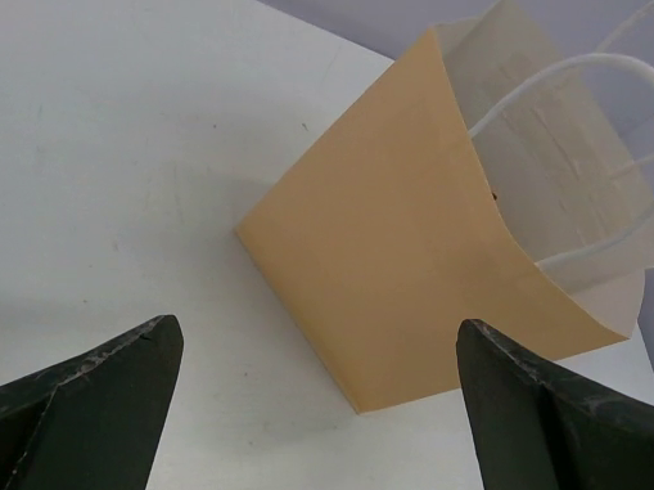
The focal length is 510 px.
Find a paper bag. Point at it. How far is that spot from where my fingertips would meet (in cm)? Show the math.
Where the fingertips would meet: at (316, 329), depth: about 14.9 cm
Paper bag: at (386, 242), depth: about 33.9 cm
Ahead = object depth - fingertip depth = 33.9 - 14.9 = 19.0 cm
Right of the fingertips: about 4.0 cm
Down from the fingertips: about -3.7 cm
Total distance = sqrt(ahead^2 + right^2 + down^2) = sqrt(19.0^2 + 4.0^2 + (-3.7)^2) = 19.8 cm
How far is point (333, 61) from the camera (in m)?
0.641
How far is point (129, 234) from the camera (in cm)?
41.6
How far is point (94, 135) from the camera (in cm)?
43.2
